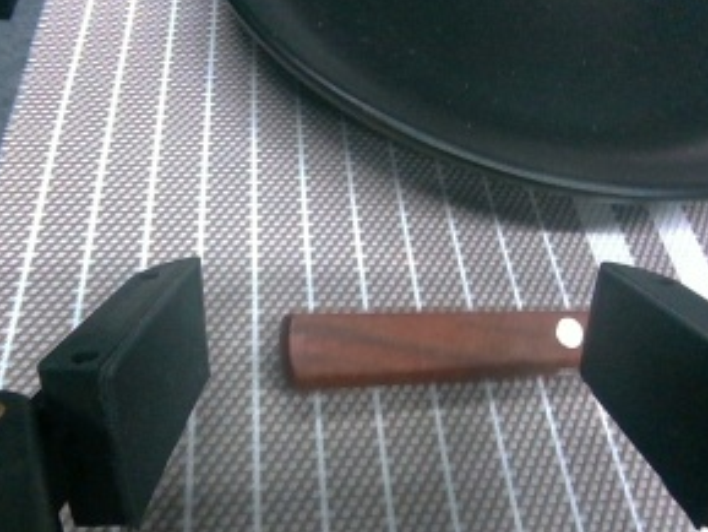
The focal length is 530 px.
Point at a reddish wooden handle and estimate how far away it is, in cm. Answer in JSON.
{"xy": [346, 349], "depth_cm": 10.9}
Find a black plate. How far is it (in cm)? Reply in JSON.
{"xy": [623, 89], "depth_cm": 16.6}
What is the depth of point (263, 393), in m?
0.113
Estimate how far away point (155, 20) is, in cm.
16.8
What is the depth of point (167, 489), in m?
0.102
